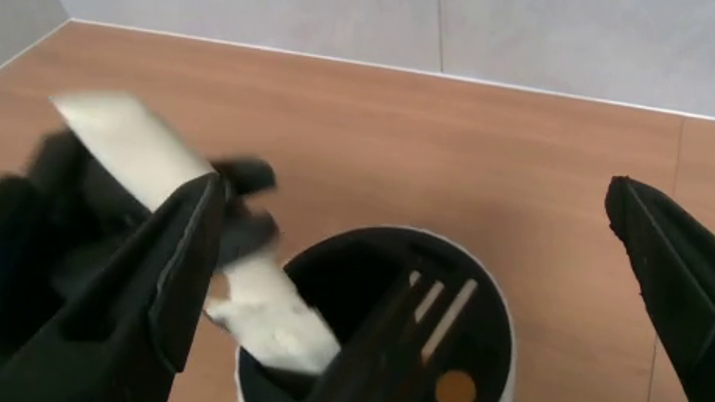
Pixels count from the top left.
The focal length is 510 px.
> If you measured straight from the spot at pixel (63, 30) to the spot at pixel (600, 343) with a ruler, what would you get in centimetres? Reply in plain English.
The Euclidean distance from the spot at pixel (63, 30) to the spot at pixel (600, 343) measures 105.6cm.
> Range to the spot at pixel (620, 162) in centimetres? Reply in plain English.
Seen from the camera, the spot at pixel (620, 162) lies at a depth of 54.7cm.
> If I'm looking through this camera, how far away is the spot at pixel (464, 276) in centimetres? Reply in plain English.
The camera is separated from the spot at pixel (464, 276) by 31.0cm.
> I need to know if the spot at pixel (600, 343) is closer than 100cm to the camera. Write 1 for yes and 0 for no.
1
